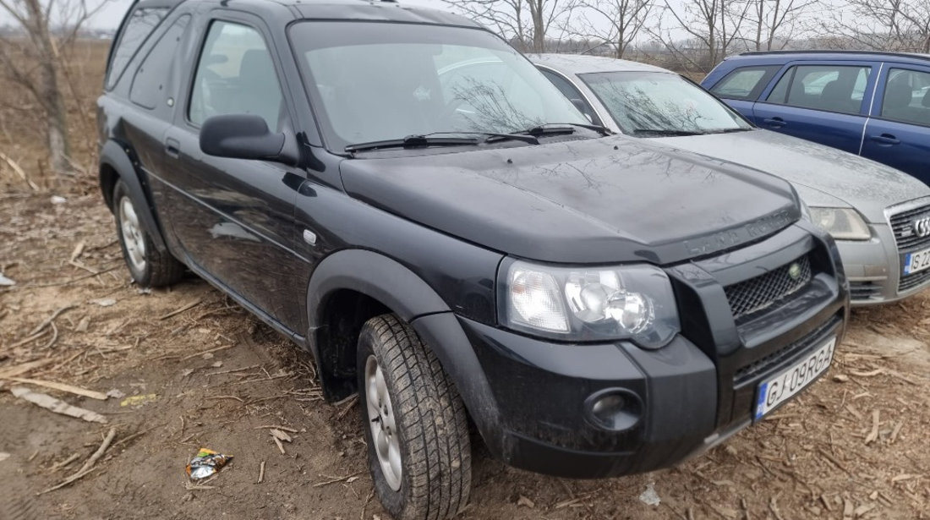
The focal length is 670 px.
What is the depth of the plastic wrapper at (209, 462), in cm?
275.6
